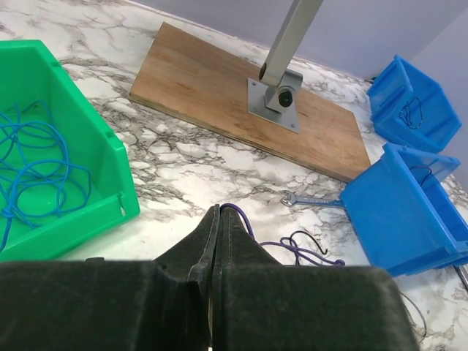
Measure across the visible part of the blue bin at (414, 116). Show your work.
Physical span ≈ 23.9 cm
Edge pixels: (373, 84), (451, 138)
Span in the image = √((451 − 373)² + (138 − 84)²) = 95 px
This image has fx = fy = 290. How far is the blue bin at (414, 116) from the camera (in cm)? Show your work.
Distance = focal length × physical span ÷ span in the image = 290 × 23.9 ÷ 95 = 73.0 cm
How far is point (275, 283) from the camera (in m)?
0.033
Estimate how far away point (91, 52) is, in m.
0.399
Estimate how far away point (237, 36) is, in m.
0.641
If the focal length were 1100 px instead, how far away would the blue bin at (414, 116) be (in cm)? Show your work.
Distance = focal length × physical span ÷ span in the image = 1100 × 23.9 ÷ 95 = 276.7 cm
